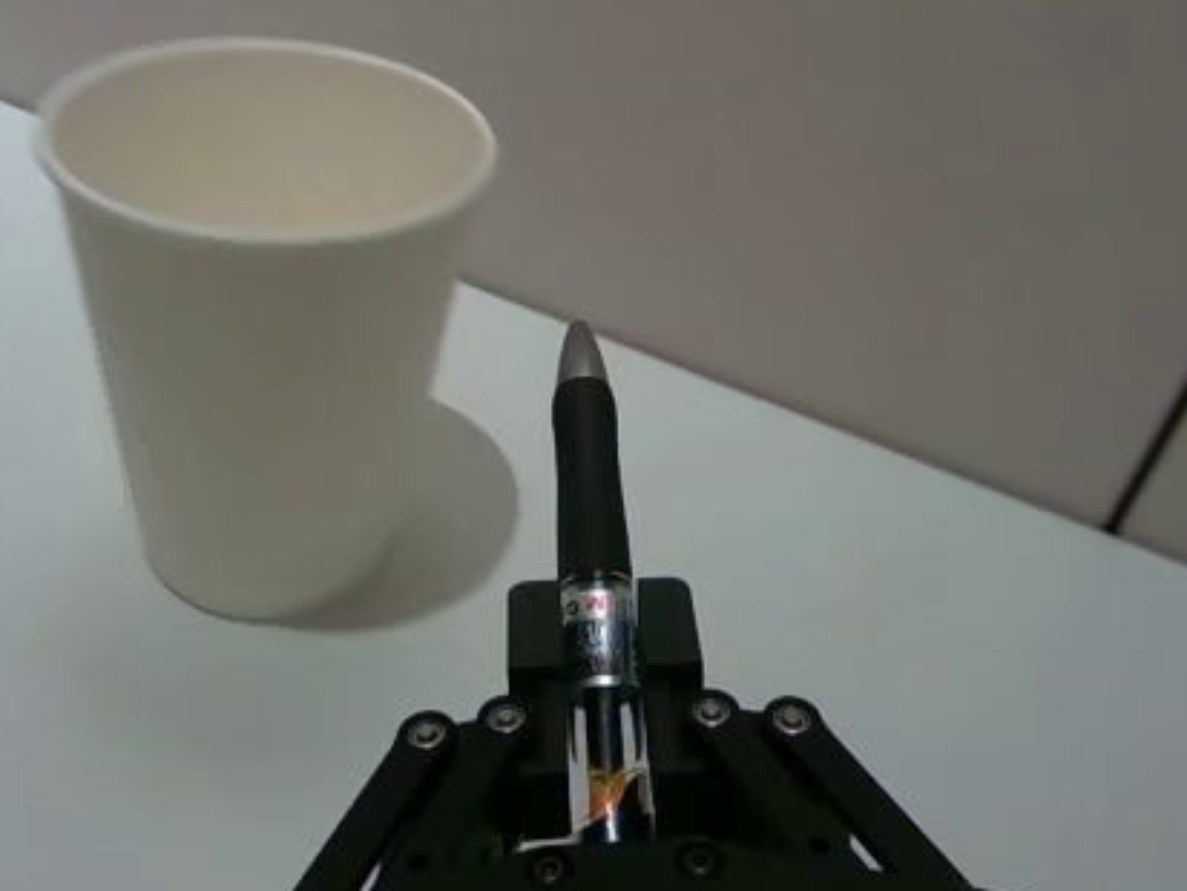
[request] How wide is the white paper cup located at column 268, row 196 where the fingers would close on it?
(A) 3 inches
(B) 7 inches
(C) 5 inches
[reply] A
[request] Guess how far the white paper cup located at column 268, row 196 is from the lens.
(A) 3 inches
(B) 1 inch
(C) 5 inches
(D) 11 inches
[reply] D
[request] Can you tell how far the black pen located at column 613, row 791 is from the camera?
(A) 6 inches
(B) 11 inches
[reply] A
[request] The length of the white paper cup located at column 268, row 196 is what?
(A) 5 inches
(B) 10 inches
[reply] A
